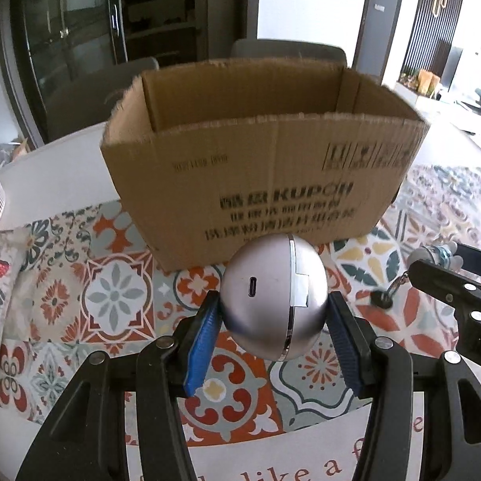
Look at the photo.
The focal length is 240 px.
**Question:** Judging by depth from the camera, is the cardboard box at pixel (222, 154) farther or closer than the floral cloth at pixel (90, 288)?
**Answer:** closer

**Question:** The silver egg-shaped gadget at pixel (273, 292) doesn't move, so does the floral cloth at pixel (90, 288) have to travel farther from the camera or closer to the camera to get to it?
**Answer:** closer

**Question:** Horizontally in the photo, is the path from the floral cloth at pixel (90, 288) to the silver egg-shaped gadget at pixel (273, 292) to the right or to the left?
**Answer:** right

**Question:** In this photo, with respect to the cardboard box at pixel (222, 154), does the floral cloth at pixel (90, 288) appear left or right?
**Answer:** left

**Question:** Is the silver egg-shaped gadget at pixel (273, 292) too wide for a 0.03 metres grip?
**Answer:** yes

